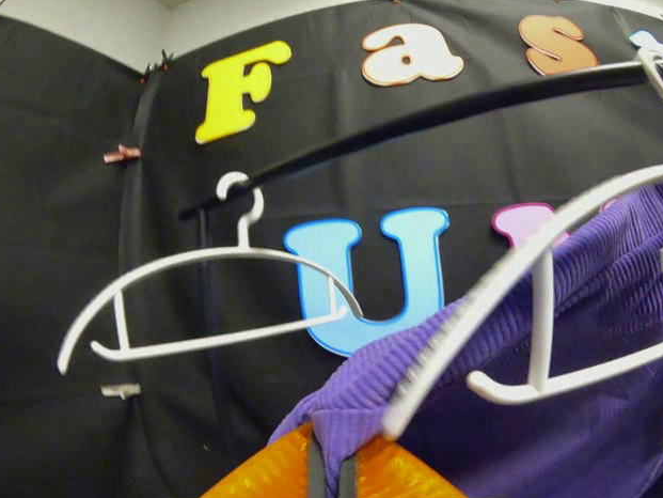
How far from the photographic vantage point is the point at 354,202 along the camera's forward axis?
640mm

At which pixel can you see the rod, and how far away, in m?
[461, 110], 0.187 m

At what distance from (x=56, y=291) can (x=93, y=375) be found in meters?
0.24

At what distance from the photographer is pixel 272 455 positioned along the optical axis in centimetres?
10.2

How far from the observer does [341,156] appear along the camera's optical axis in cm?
25.6

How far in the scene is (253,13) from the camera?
3.952ft

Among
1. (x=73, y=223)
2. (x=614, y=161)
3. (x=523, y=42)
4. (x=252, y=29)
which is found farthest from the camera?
(x=252, y=29)

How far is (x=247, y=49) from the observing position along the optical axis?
807mm

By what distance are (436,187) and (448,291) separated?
0.698 feet

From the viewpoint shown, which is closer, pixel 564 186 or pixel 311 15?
pixel 564 186

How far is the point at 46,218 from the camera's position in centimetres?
59.6

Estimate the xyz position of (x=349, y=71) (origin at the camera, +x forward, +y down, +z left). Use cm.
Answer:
(68.6, -46.3, -4.1)

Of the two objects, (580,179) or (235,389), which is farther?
(235,389)

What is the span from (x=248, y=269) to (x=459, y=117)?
57.6cm

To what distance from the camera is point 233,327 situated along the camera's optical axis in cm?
67.7

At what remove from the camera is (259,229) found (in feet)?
2.29

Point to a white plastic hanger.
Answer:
(541, 323)

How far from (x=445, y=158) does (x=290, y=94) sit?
0.40 metres

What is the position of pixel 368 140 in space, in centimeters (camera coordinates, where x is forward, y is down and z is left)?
(23.3, -8.8, -2.7)
